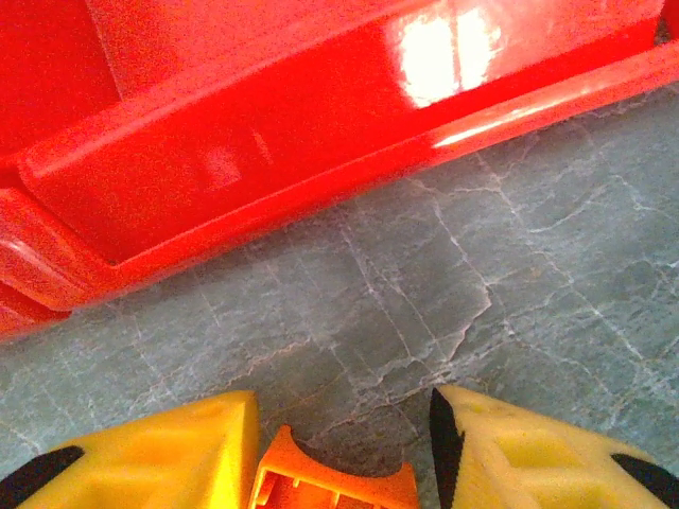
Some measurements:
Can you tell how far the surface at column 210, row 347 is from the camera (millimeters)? around 100mm
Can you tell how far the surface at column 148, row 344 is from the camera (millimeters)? around 102mm
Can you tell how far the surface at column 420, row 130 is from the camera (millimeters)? around 62mm
